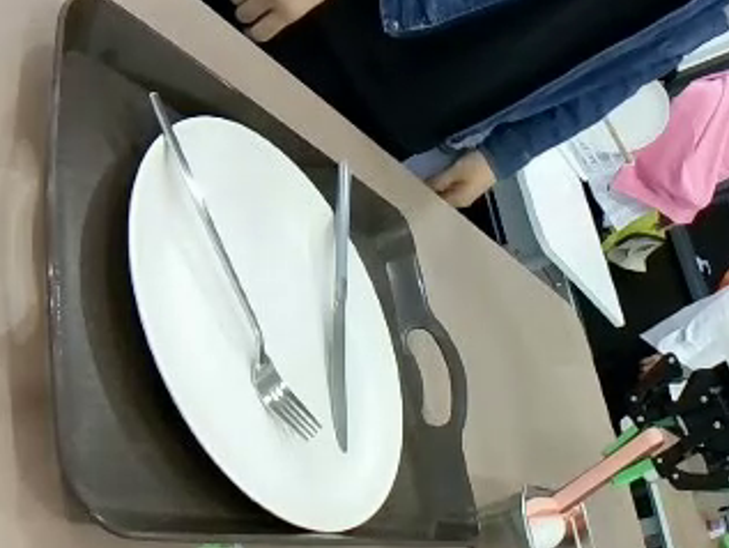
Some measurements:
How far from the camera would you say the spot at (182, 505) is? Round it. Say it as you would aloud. thirty-eight centimetres
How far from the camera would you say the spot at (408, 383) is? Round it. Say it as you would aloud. sixty-four centimetres
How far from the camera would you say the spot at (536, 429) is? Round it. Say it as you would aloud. ninety-one centimetres
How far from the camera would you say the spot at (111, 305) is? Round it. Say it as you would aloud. thirty-eight centimetres
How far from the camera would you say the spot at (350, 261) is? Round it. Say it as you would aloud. sixty centimetres
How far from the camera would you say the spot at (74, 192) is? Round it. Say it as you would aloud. thirty-eight centimetres
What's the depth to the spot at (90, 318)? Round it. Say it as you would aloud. thirty-seven centimetres
